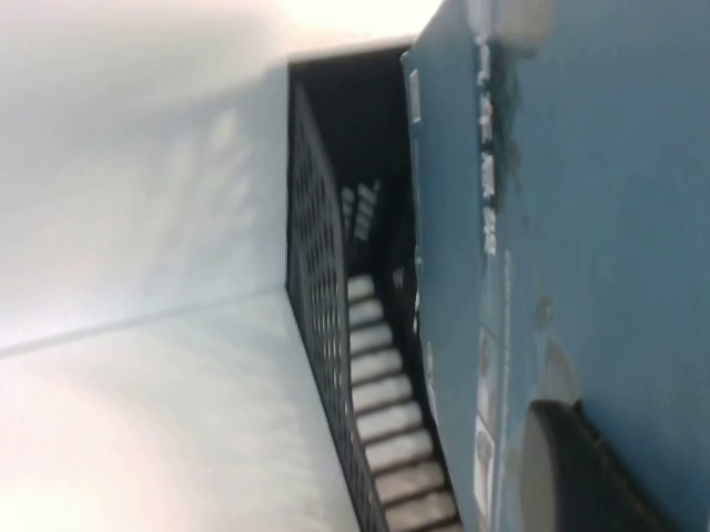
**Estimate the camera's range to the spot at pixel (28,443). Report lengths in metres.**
0.511

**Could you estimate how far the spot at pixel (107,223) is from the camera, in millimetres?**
457

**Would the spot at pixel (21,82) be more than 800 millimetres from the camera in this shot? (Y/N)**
N.

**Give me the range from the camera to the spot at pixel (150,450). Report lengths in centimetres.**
52.1

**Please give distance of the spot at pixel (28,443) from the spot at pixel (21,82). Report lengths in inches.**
11.5

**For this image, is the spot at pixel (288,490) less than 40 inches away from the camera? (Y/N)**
Y.

